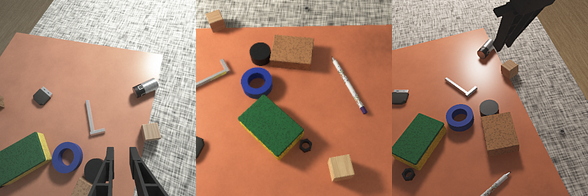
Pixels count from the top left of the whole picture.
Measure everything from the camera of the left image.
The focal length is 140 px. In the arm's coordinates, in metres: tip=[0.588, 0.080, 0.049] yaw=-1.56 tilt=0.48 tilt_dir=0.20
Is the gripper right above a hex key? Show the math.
Hex key: at (91, 121)
Going straight down, the gripper lands at: (124, 155)
Error right in the image ≈ -0.068 m
Error up in the image ≈ 0.067 m
Image right, in the arm's axes = (cos(yaw), sin(yaw)) = (cos(-1.56), sin(-1.56)) = (0.011, -1.000)
Image up, in the arm's axes = (-sin(yaw), cos(yaw)) = (1.000, 0.011)
Move = error right × image right + error up × image up = -0.068 × (0.011, -1.000) + 0.067 × (1.000, 0.011) = (0.066, 0.069) m
New position = tip + move = (0.588, 0.080) + (0.066, 0.069) = (0.654, 0.149) m
Distance to move = √(0.066² + 0.069²) = 0.095 m
Lined up (within 0.02 m)? 0.095 ≥ 0.02, so no
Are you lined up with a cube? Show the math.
Cube: at (150, 132)
Going straight down, the gripper lands at: (124, 155)
Error right in the image ≈ 0.048 m
Error up in the image ≈ 0.040 m
Image right, in the arm's axes = (cos(yaw), sin(yaw)) = (cos(-1.56), sin(-1.56)) = (0.011, -1.000)
Image up, in the arm's axes = (-sin(yaw), cos(yaw)) = (1.000, 0.011)
Move = error right × image right + error up × image up = 0.048 × (0.011, -1.000) + 0.040 × (1.000, 0.011) = (0.041, -0.048) m
New position = tip + move = (0.588, 0.080) + (0.041, -0.048) = (0.629, 0.032) m
Distance to move = √(0.041² + (-0.048)²) = 0.063 m
Lined up (within 0.02 m)? 0.063 ≥ 0.02, so no
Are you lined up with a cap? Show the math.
Cap: at (92, 169)
Going straight down, the gripper lands at: (124, 155)
Error right in the image ≈ -0.058 m
Error up in the image ≈ -0.022 m
Image right, in the arm's axes = (cos(yaw), sin(yaw)) = (cos(-1.56), sin(-1.56)) = (0.011, -1.000)
Image up, in the arm's axes = (-sin(yaw), cos(yaw)) = (1.000, 0.011)
Move = error right × image right + error up × image up = -0.058 × (0.011, -1.000) + (-0.022) × (1.000, 0.011) = (-0.023, 0.058) m
New position = tip + move = (0.588, 0.080) + (-0.023, 0.058) = (0.565, 0.138) m
Distance to move = √((-0.023)² + 0.058²) = 0.062 m
Lined up (within 0.02 m)? 0.062 ≥ 0.02, so no
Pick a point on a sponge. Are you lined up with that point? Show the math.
Sponge: at (21, 158)
Going straight down, the gripper lands at: (124, 155)
Error right in the image ≈ -0.195 m
Error up in the image ≈ -0.007 m
Image right, in the arm's axes = (cos(yaw), sin(yaw)) = (cos(-1.56), sin(-1.56)) = (0.011, -1.000)
Image up, in the arm's axes = (-sin(yaw), cos(yaw)) = (1.000, 0.011)
Move = error right × image right + error up × image up = -0.195 × (0.011, -1.000) + (-0.007) × (1.000, 0.011) = (-0.009, 0.195) m
New position = tip + move = (0.588, 0.080) + (-0.009, 0.195) = (0.579, 0.275) m
Distance to move = √((-0.009)² + 0.195²) = 0.195 m
Lined up (within 0.02 m)? 0.195 ≥ 0.02, so no
